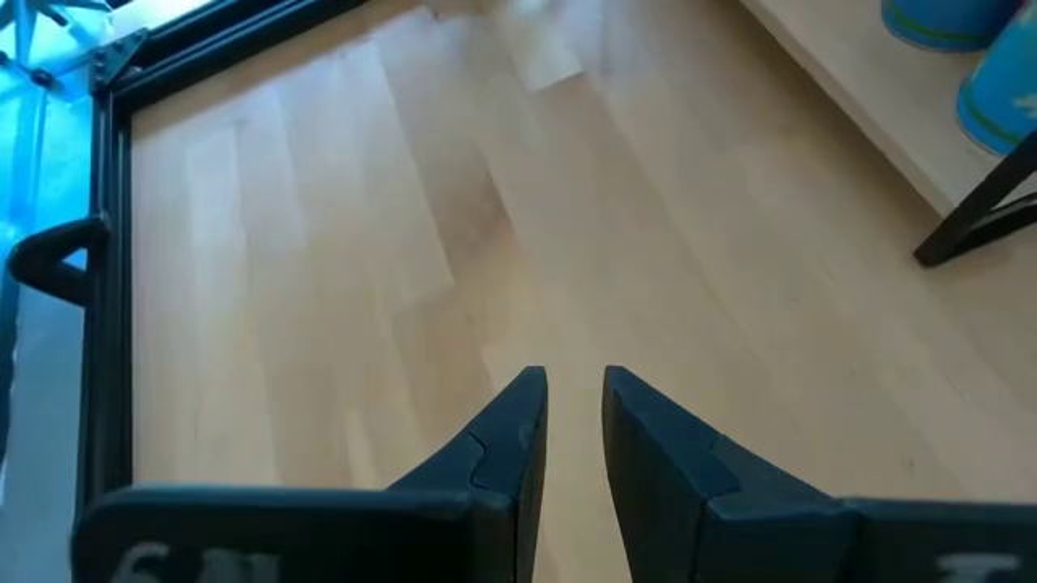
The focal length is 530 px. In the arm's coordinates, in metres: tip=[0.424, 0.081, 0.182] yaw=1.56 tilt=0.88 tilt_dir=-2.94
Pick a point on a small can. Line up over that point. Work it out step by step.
Small can: pixel (945, 25)
Going straight down, the gripper lands at: (635, 502)
Error right in the picture ~ 0.184 m
Error up in the picture ~ 0.212 m
Picture right, in the arm's axes = (cos(yaw), sin(yaw)) = (cos(1.56), sin(1.56)) = (0.011, 1.000)
Picture up, in the arm's axes = (-sin(yaw), cos(yaw)) = (-1.000, 0.011)
Move = error right * picture right + error up * picture up = 0.184 * (0.011, 1.000) + 0.212 * (-1.000, 0.011) = (-0.210, 0.186) m
Goal = tip + move = (0.424, 0.081) + (-0.210, 0.186) = (0.214, 0.267) m
Length of the move = sqrt((-0.210)**2 + 0.186**2) = 0.281 m
Lined up before the move (within 0.02 m)? 0.281 >= 0.02, so no
